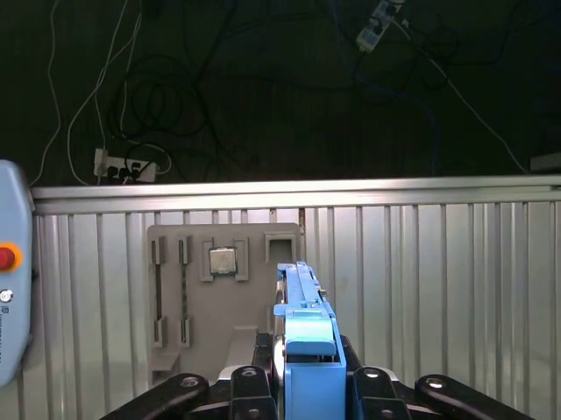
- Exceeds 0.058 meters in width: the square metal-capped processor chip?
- no
